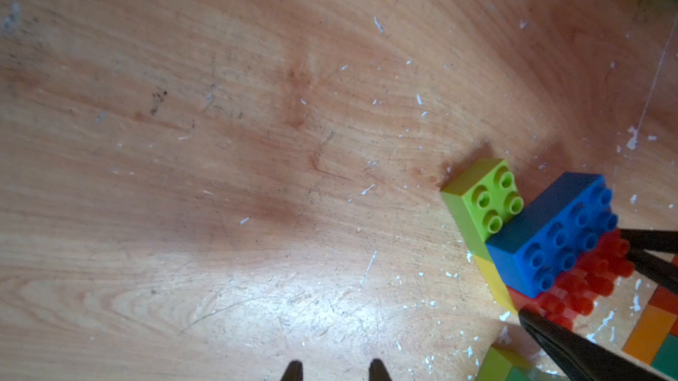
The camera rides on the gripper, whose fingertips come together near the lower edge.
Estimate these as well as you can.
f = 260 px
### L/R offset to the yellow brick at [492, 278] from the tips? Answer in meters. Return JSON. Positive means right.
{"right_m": 0.102}

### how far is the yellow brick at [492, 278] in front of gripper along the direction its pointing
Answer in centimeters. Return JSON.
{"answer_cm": 7.6}

